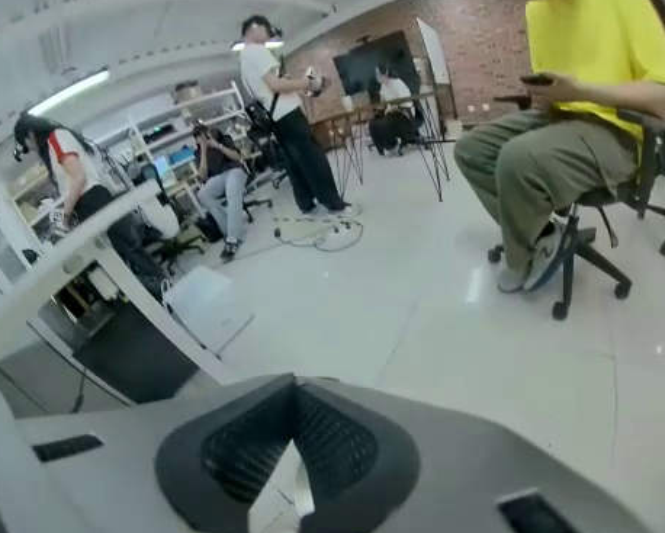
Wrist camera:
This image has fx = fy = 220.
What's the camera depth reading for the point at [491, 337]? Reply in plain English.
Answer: Depth: 69.3 cm.
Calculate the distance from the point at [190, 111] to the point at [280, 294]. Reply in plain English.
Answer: 389.5 cm
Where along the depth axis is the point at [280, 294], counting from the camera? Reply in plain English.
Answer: Looks like 118.9 cm.
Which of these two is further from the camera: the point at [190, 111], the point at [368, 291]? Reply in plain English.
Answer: I'd go with the point at [190, 111].
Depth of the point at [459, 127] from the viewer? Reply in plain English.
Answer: Roughly 313.4 cm.
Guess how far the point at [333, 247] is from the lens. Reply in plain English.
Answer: Maybe 142.4 cm.
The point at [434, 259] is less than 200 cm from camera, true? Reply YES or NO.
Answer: YES
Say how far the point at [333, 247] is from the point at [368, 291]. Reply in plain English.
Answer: Just about 47.9 cm.
